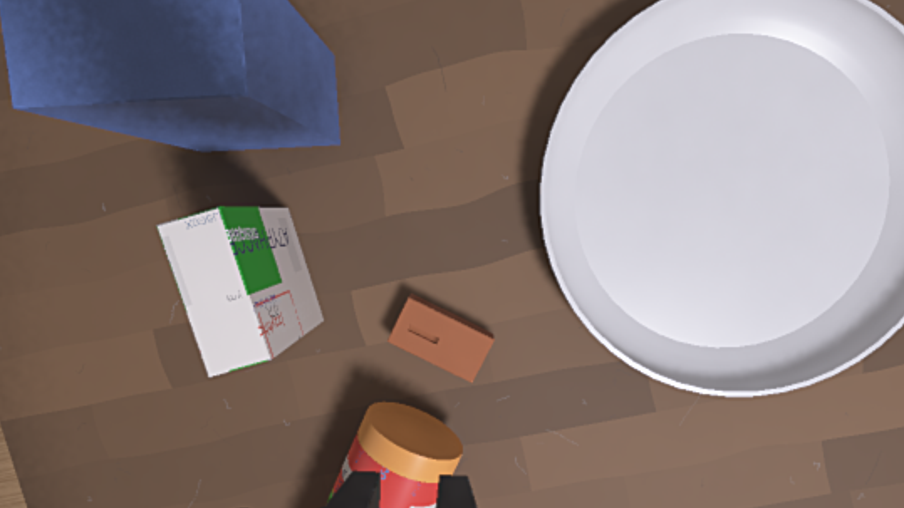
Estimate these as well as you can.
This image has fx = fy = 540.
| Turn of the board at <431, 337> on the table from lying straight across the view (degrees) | 26 degrees |
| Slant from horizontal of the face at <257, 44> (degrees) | 90 degrees |
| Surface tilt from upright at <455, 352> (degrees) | 90 degrees |
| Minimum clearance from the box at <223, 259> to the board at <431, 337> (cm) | 4.6 cm |
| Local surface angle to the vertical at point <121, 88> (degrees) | 90 degrees |
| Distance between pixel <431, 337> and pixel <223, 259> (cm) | 13.9 cm |
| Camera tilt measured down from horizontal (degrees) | 85 degrees |
